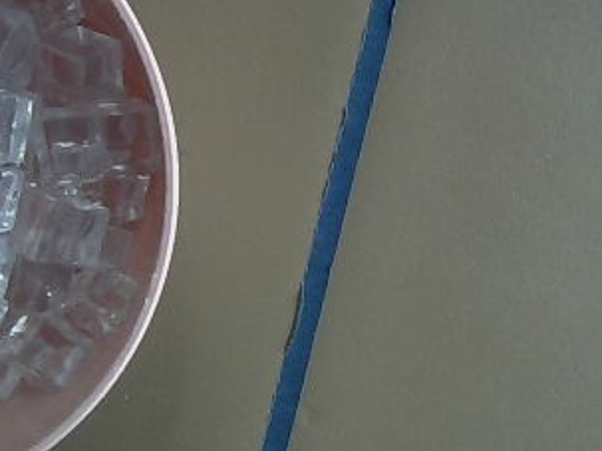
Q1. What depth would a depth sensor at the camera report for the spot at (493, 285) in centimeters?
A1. 36.4

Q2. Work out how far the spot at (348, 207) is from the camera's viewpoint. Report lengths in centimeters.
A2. 36.5

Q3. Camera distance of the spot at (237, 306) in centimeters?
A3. 37.1

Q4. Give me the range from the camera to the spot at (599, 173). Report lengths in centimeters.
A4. 35.8

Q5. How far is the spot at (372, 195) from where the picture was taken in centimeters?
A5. 36.4

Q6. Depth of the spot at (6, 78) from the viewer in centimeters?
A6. 31.7

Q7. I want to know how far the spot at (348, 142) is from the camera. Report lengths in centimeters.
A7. 36.2

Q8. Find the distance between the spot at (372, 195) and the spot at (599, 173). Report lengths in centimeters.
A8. 9.0

